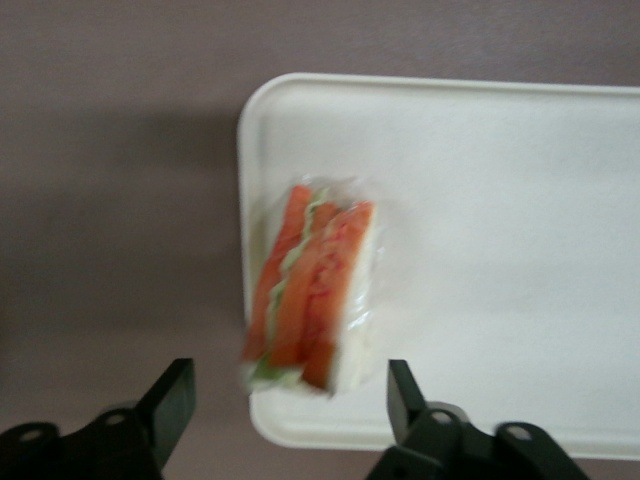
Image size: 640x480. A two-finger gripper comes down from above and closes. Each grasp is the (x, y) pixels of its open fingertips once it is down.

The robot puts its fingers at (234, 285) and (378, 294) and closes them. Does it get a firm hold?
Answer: No

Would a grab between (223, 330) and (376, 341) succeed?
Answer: Yes

